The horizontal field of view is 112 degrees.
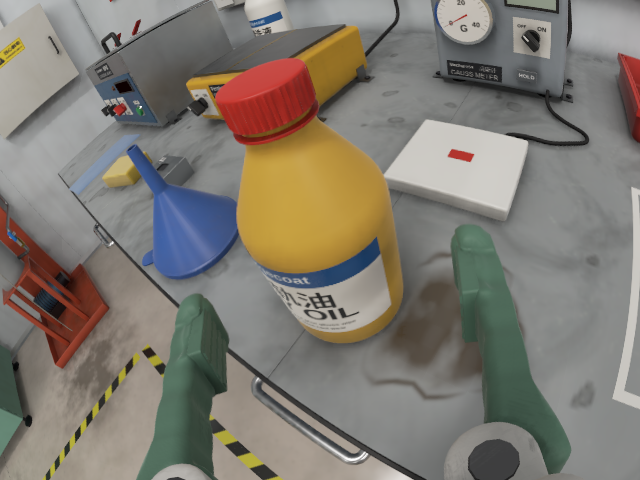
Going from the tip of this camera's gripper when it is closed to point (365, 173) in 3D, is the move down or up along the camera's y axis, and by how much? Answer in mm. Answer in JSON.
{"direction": "up", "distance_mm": 52}

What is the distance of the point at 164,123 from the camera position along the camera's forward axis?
2.007 feet

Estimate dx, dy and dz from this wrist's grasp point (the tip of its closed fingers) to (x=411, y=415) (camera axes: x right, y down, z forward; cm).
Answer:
(5.1, 8.7, 4.2)

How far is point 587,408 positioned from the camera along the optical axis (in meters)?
0.14

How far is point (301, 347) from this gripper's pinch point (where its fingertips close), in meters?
0.11

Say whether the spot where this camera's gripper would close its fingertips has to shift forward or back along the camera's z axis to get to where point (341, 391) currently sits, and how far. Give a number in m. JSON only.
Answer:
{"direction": "forward", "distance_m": 0.065}

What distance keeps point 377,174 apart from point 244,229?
7.0 centimetres

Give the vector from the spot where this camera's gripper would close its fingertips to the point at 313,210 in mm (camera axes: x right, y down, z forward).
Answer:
(-7, -33, 3)

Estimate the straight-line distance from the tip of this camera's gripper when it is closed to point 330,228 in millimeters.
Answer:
26

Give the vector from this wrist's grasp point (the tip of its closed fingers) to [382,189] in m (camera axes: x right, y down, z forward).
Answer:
(0.025, -0.045, 0.021)

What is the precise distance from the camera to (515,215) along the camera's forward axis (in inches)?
9.66

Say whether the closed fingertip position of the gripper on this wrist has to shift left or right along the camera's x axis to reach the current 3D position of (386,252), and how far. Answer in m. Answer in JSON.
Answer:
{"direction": "right", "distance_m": 0.030}

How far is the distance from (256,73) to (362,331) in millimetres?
161

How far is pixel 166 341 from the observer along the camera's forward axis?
132.2 centimetres

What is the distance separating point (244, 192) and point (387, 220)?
0.232ft

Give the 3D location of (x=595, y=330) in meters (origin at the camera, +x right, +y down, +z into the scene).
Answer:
(0.191, 0.063, 0.164)

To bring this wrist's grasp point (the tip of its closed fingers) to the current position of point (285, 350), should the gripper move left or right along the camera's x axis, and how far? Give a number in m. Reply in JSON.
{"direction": "left", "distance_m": 0.030}

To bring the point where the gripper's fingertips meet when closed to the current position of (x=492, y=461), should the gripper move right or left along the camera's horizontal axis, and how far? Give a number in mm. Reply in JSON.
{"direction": "right", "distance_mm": 25}

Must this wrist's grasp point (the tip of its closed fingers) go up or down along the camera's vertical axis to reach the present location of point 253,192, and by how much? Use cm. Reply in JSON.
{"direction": "up", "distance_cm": 4.2}

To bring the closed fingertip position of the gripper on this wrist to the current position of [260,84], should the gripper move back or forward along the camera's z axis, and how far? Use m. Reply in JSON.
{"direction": "back", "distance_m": 0.020}
